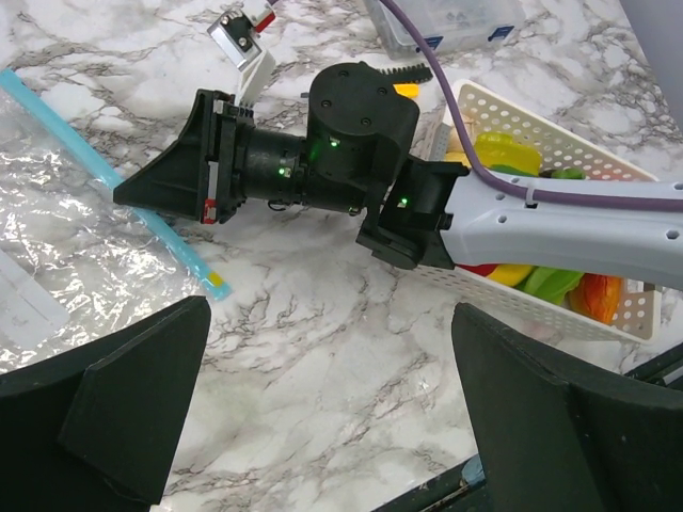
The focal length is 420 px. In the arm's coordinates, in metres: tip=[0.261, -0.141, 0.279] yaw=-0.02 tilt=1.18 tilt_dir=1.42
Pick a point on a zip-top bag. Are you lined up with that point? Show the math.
Zip-top bag: pixel (53, 235)
Going straight down, the gripper lands at: (251, 356)
Error right in the image ≈ -0.178 m
Error up in the image ≈ 0.098 m
Image right, in the arm's axes = (cos(yaw), sin(yaw)) = (cos(-0.02), sin(-0.02)) = (1.000, -0.020)
Image up, in the arm's axes = (-sin(yaw), cos(yaw)) = (0.020, 1.000)
Move = error right × image right + error up × image up = -0.178 × (1.000, -0.020) + 0.098 × (0.020, 1.000) = (-0.176, 0.102) m
Target = tip + move = (0.261, -0.141) + (-0.176, 0.102) = (0.085, -0.039) m
Distance to move = √((-0.176)² + 0.102²) = 0.203 m
Lined up (within 0.02 m)? 0.203 ≥ 0.02, so no
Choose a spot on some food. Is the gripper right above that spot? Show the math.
Food: pixel (510, 149)
Going straight down, the gripper lands at: (251, 356)
Error right in the image ≈ 0.270 m
Error up in the image ≈ 0.233 m
Image right, in the arm's axes = (cos(yaw), sin(yaw)) = (cos(-0.02), sin(-0.02)) = (1.000, -0.020)
Image up, in the arm's axes = (-sin(yaw), cos(yaw)) = (0.020, 1.000)
Move = error right × image right + error up × image up = 0.270 × (1.000, -0.020) + 0.233 × (0.020, 1.000) = (0.275, 0.228) m
Target = tip + move = (0.261, -0.141) + (0.275, 0.228) = (0.536, 0.087) m
Distance to move = √(0.275² + 0.228²) = 0.357 m
Lined up (within 0.02 m)? 0.357 ≥ 0.02, so no
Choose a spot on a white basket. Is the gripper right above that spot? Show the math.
White basket: pixel (480, 107)
Going straight down, the gripper lands at: (251, 356)
Error right in the image ≈ 0.222 m
Error up in the image ≈ 0.267 m
Image right, in the arm's axes = (cos(yaw), sin(yaw)) = (cos(-0.02), sin(-0.02)) = (1.000, -0.020)
Image up, in the arm's axes = (-sin(yaw), cos(yaw)) = (0.020, 1.000)
Move = error right × image right + error up × image up = 0.222 × (1.000, -0.020) + 0.267 × (0.020, 1.000) = (0.227, 0.263) m
Target = tip + move = (0.261, -0.141) + (0.227, 0.263) = (0.488, 0.122) m
Distance to move = √(0.227² + 0.263²) = 0.347 m
Lined up (within 0.02 m)? 0.347 ≥ 0.02, so no
